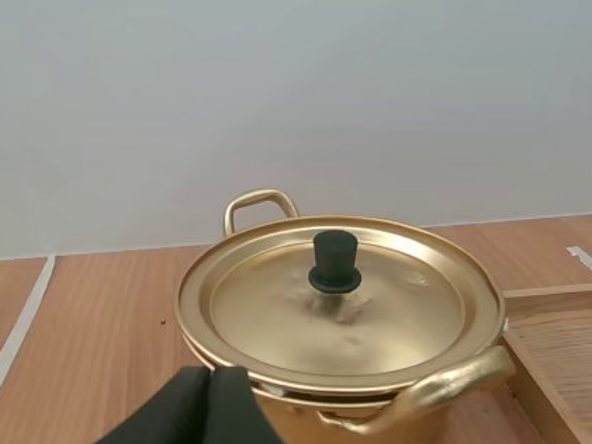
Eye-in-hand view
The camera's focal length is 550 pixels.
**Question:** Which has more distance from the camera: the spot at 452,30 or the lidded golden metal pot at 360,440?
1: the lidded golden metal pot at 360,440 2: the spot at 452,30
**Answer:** 2: the spot at 452,30

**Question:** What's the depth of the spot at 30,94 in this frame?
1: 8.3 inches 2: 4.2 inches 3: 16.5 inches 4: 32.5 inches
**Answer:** 3: 16.5 inches

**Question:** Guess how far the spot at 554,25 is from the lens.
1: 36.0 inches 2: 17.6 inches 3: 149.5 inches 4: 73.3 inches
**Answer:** 2: 17.6 inches

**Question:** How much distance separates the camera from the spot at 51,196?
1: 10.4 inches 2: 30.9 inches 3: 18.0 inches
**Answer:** 3: 18.0 inches

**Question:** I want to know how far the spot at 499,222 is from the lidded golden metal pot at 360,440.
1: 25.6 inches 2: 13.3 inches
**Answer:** 2: 13.3 inches

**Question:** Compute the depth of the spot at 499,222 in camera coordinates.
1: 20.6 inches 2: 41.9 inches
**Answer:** 1: 20.6 inches

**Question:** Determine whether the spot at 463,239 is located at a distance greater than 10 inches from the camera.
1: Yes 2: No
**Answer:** 1: Yes

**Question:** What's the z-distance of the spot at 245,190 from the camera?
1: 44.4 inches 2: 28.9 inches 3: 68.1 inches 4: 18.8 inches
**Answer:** 4: 18.8 inches

